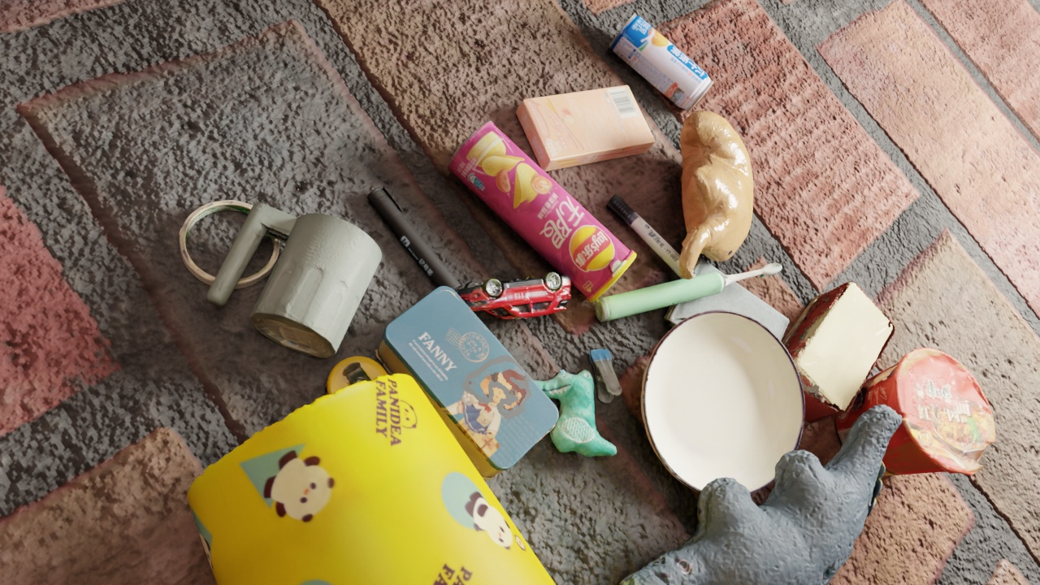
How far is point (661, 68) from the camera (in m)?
0.931
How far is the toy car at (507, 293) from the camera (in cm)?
74.9
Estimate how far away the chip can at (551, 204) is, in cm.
78.9
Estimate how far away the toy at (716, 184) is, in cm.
85.7
